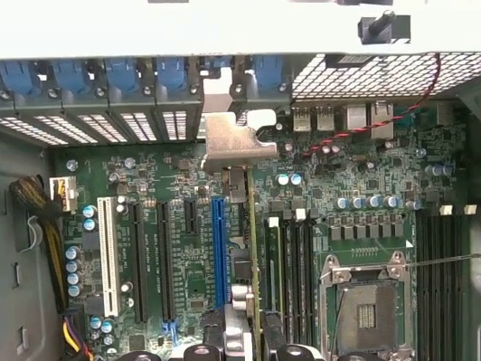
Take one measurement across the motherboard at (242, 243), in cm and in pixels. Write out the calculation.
Physical size ≈ 27.6 cm
Edge pixels: (65, 247), (418, 241)
Size in the image = √((418 - 65)² + (247 - 241)²) = 353 px
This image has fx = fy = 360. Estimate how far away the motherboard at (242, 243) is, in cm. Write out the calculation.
Depth = focal length × physical size / size in the image = 360 × 27.6 / 353 = 28.1 cm
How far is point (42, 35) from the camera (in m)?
0.112
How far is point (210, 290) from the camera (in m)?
0.273
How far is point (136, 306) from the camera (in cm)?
26.6
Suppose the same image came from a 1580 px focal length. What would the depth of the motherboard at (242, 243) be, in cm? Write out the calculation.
Depth = focal length × physical size / size in the image = 1580 × 27.6 / 353 = 123.5 cm
